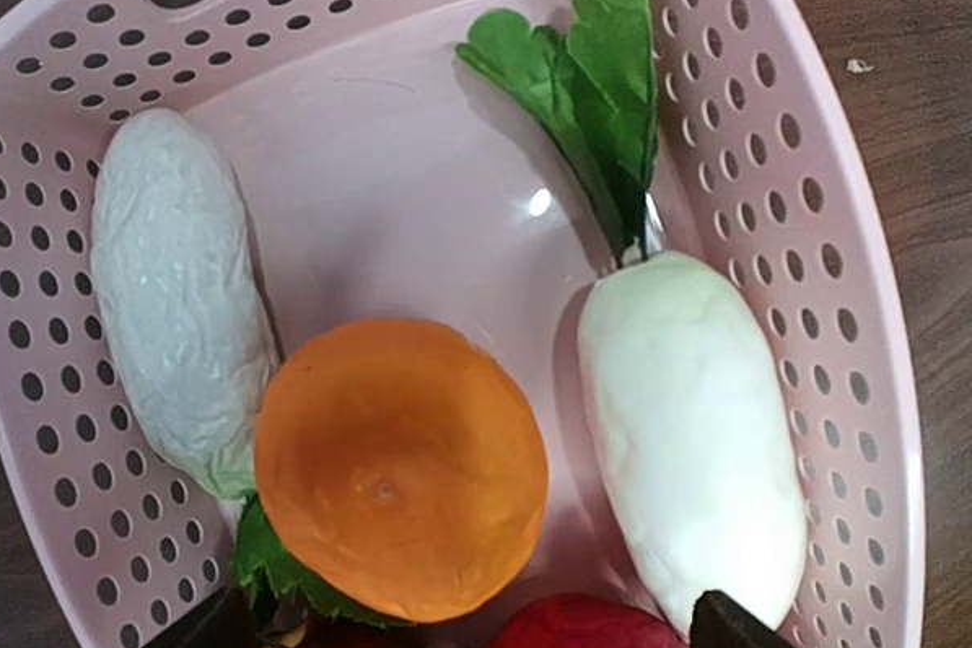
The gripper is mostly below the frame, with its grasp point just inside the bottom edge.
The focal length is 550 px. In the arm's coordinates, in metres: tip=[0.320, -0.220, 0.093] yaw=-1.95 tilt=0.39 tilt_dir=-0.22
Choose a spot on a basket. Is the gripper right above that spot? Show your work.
Basket: pixel (406, 192)
Where the gripper would land: (479, 562)
Error right in the image ≈ -0.027 m
Error up in the image ≈ 0.099 m
Image right, in the arm's axes = (cos(yaw), sin(yaw)) = (cos(-1.95), sin(-1.95)) = (-0.370, -0.929)
Image up, in the arm's axes = (-sin(yaw), cos(yaw)) = (0.929, -0.370)
Move = error right * image right + error up * image up = -0.027 * (-0.370, -0.929) + 0.099 * (0.929, -0.370) = (0.102, -0.012) m
Goal = tip + move = (0.320, -0.220) + (0.102, -0.012) = (0.422, -0.232) m
Distance to move = sqrt(0.102^2 + (-0.012)^2) = 0.103 m
Lined up (within 0.02 m)? 0.103 >= 0.02, so no
